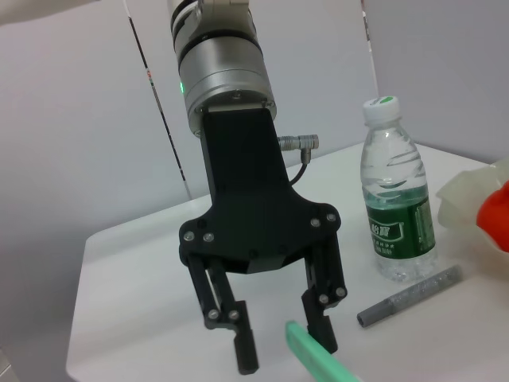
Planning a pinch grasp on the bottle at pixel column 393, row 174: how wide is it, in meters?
Maybe 0.056 meters.
